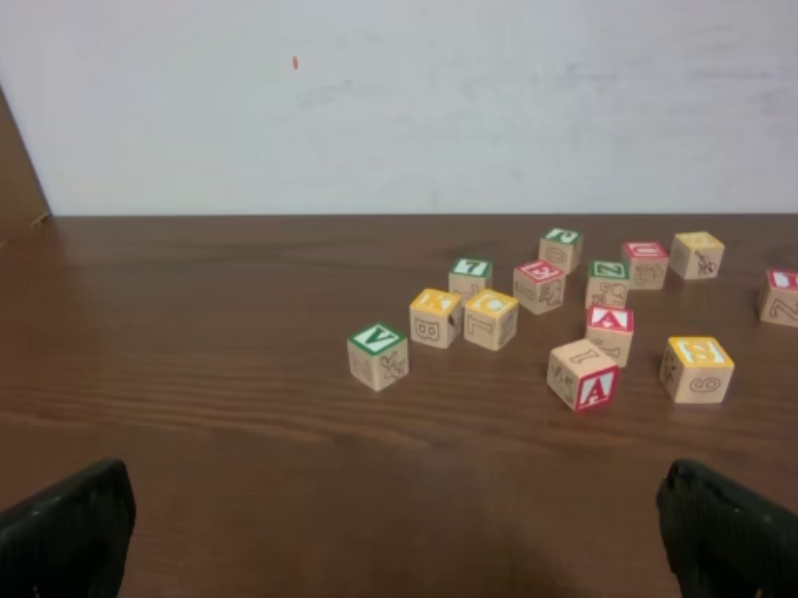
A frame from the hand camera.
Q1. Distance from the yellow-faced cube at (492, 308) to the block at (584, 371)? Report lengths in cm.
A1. 8.5 cm

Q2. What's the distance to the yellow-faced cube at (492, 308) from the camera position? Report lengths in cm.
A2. 38.7 cm

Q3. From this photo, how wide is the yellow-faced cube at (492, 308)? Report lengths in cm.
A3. 4.0 cm

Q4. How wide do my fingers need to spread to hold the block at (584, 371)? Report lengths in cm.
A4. 4.6 cm

